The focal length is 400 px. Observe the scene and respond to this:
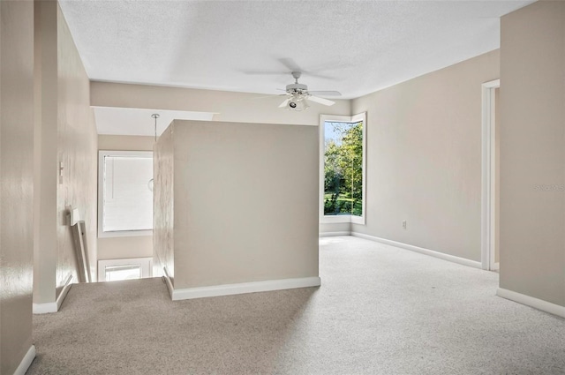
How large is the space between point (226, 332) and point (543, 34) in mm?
3506

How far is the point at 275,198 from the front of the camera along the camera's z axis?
3.82 m

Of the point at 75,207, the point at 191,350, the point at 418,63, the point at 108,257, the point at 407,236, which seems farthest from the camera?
the point at 108,257

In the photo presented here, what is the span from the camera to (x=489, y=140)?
480cm

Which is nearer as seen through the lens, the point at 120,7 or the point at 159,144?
the point at 120,7

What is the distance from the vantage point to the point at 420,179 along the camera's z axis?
593 cm

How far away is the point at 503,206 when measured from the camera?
12.2ft

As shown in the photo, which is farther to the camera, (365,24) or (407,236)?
(407,236)

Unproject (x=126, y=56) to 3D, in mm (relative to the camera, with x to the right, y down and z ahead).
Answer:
(-1932, -1631, 4980)

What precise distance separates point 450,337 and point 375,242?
4.14 meters

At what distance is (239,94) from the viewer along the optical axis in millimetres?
7121

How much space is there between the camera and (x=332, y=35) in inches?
167

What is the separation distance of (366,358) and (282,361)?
0.50m

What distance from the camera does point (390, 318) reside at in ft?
10.0

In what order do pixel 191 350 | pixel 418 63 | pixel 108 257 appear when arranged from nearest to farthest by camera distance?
1. pixel 191 350
2. pixel 418 63
3. pixel 108 257

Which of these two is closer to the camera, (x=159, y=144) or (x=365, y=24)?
(x=365, y=24)

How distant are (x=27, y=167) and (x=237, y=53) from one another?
123 inches

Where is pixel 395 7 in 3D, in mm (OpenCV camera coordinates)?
(999, -1598, 3564)

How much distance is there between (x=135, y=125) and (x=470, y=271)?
5.76 metres

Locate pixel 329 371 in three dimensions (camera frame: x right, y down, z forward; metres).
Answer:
(0.26, 1.01, 2.22)

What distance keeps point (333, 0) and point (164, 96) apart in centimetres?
404

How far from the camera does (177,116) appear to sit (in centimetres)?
702

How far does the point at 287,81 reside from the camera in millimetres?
6262
